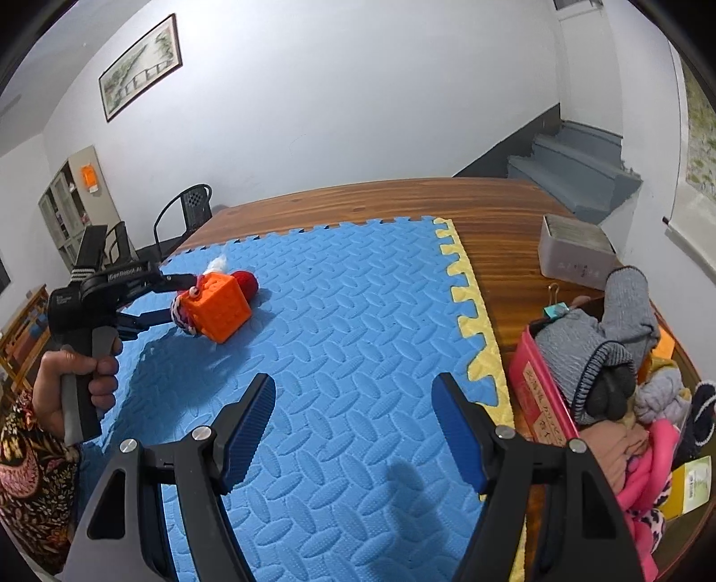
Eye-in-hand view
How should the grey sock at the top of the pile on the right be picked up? Pinch the fabric and lift gently
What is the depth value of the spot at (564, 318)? About 0.170 m
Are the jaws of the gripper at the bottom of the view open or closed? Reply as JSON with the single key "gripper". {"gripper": "open"}
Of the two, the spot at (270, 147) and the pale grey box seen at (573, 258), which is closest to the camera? The pale grey box seen at (573, 258)
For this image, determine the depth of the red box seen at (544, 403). About 0.148 m
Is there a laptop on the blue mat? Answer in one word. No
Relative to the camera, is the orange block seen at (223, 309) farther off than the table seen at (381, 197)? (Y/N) N
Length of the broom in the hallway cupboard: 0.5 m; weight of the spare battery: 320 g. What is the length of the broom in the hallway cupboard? The broom in the hallway cupboard is 0.5 m long.
